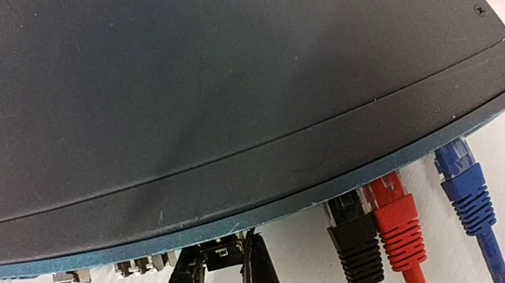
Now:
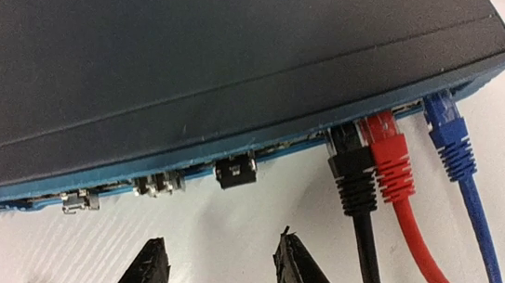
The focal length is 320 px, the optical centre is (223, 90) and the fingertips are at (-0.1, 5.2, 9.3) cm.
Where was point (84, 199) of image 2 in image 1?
[72, 274]
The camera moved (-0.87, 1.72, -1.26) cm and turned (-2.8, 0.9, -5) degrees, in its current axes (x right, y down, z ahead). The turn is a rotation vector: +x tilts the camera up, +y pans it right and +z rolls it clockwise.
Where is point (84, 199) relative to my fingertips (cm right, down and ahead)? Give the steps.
Same point in image 1: (72, 274)
Lens distortion: too large to triangulate
Depth ≈ 11.4 cm
Right of the camera ≈ -5.5 cm
Down from the camera ≈ 4.3 cm
From the fingertips = (right, down, depth) − fingertips = (-5.5, 4.3, 11.4) − (-0.1, 5.2, 9.3) = (-5.4, -0.9, 2.1) cm
Is that point where the fingertips would close? no
